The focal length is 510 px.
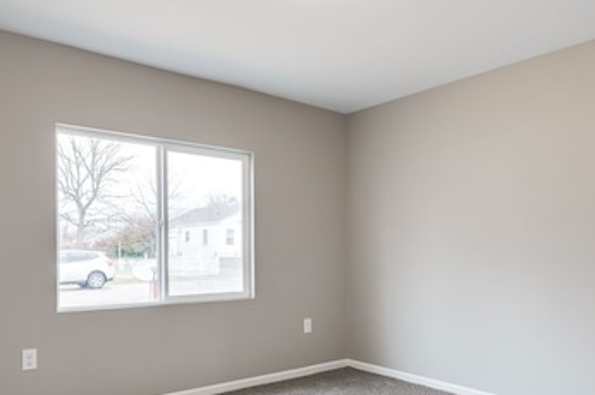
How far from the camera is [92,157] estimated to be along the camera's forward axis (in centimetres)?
345

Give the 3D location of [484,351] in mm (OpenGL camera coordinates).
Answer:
(1380, -1149, -3738)

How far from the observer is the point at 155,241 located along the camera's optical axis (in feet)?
12.1

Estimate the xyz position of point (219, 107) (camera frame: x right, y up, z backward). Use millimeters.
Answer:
(-626, 705, -4079)

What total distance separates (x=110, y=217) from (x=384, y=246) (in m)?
2.34

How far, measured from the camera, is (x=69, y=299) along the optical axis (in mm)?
3240

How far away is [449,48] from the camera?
3.47 m

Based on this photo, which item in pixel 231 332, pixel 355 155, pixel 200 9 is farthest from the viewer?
pixel 355 155

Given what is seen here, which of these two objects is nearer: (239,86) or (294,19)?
(294,19)

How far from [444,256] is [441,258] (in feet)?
0.12

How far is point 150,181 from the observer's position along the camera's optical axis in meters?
3.72

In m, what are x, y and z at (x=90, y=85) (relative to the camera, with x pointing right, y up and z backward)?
(-1.39, 0.75, -3.42)

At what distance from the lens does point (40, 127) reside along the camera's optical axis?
3183mm

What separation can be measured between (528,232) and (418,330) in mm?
1210

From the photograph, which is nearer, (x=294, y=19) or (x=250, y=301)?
(x=294, y=19)

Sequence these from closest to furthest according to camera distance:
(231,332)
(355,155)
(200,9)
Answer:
(200,9) → (231,332) → (355,155)

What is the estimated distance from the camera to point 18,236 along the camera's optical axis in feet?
9.94

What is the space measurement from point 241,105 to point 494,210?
2.13 metres

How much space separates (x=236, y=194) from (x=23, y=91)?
1731mm

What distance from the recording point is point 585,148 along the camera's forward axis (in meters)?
3.34

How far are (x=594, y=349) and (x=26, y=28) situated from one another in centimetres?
400

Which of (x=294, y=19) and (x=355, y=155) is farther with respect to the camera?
(x=355, y=155)

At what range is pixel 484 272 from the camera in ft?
12.5
